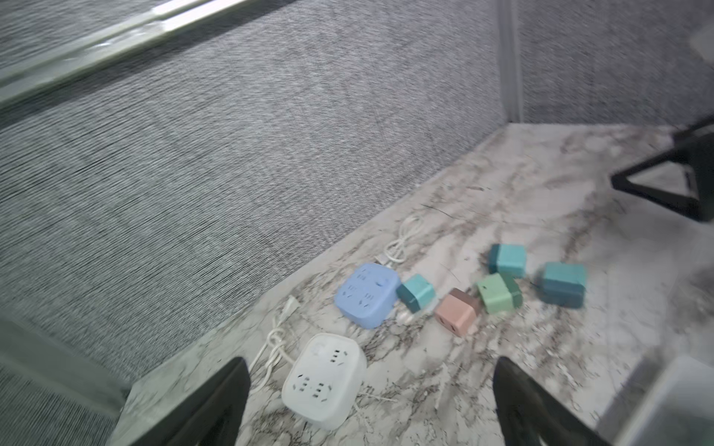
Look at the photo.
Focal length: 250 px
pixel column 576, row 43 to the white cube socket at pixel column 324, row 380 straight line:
819 mm
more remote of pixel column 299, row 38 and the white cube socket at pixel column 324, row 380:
Pixel column 299, row 38
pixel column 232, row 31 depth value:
447 mm
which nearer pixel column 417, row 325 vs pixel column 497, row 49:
Pixel column 417, row 325
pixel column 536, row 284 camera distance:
333 mm
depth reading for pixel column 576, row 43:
564 mm
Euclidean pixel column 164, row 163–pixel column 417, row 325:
525 mm
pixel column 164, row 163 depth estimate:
467 mm
